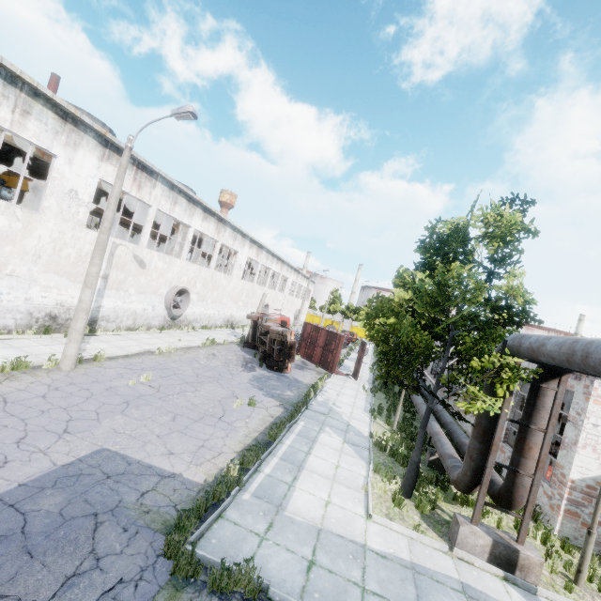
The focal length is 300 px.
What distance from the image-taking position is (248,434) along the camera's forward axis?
9.99 m

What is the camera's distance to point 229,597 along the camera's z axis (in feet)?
15.2

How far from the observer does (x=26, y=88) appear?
37.6ft

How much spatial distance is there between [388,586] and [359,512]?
6.36 feet

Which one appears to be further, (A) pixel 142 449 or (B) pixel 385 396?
(B) pixel 385 396

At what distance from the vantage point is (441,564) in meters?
6.53

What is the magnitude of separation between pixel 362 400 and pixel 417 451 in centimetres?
946

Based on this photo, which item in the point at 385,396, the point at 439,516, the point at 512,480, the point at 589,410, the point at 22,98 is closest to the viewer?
the point at 512,480

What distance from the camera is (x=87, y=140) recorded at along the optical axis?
14016 millimetres

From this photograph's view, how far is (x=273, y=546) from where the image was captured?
5.81 metres

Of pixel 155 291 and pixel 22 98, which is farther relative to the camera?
pixel 155 291

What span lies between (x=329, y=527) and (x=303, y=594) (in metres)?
1.83

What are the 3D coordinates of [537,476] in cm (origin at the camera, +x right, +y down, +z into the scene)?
(555, 412, 703)

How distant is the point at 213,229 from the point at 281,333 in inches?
466

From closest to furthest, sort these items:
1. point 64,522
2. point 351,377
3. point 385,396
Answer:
point 64,522 < point 385,396 < point 351,377

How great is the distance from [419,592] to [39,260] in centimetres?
1748

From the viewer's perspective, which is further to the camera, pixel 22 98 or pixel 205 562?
pixel 22 98

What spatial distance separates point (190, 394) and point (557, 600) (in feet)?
37.9

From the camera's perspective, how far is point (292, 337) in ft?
63.6

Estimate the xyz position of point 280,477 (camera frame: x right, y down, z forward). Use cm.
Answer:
(-54, 476, 809)

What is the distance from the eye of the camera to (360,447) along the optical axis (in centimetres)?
1138

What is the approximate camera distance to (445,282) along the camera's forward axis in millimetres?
8602

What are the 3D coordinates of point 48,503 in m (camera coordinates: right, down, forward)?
(-4.52, 3.64, 5.38)
